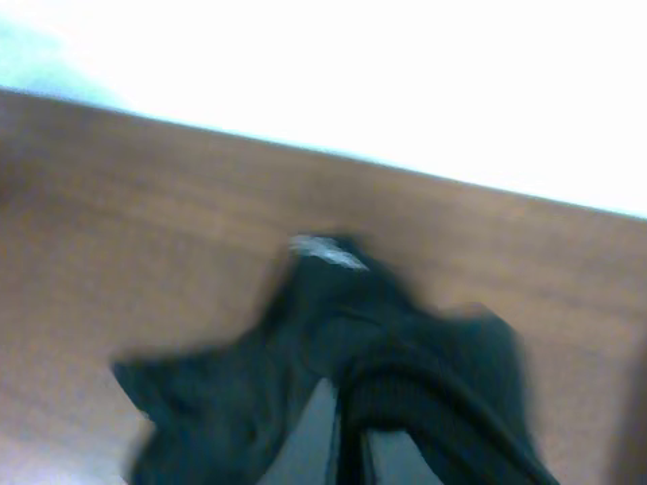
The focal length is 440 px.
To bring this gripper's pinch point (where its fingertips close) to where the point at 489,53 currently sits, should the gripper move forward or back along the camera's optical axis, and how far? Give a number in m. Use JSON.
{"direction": "forward", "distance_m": 0.230}

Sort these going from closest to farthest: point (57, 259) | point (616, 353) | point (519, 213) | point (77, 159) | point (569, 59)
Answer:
point (569, 59) → point (616, 353) → point (519, 213) → point (57, 259) → point (77, 159)

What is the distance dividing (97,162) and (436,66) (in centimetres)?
49.4

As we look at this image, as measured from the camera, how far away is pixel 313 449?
6.3 cm

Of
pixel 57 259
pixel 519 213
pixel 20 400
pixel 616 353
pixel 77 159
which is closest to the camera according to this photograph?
pixel 616 353

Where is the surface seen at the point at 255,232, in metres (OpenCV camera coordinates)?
(-0.079, -0.012, 0.522)

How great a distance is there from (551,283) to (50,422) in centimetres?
54.2

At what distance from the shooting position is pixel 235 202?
1.794 ft

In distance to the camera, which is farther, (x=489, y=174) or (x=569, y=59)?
(x=489, y=174)

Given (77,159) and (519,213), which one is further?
(77,159)

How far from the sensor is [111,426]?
0.463 metres

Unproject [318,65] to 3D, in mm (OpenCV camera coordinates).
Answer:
(-4, -167, 412)

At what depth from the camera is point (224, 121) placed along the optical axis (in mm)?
580

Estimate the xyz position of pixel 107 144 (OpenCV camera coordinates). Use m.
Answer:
(-0.309, -0.140, 0.642)

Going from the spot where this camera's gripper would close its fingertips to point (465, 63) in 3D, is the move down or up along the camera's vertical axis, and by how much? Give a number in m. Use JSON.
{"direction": "up", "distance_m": 0.178}

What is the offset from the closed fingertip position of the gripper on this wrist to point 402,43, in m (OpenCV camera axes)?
(0.059, -0.196, 0.256)

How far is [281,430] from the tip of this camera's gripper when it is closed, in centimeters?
36.1

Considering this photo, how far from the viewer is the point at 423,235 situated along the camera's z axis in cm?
47.1

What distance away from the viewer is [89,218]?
1.936 feet

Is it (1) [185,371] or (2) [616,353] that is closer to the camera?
(2) [616,353]

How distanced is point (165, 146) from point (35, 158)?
0.212 metres

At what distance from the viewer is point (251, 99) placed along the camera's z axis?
0.506 m

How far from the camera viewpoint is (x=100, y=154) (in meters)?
0.636

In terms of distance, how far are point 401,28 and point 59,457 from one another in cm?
52.5

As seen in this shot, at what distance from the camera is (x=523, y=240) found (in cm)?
44.3

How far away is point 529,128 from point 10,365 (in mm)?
614

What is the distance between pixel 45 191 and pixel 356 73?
484mm
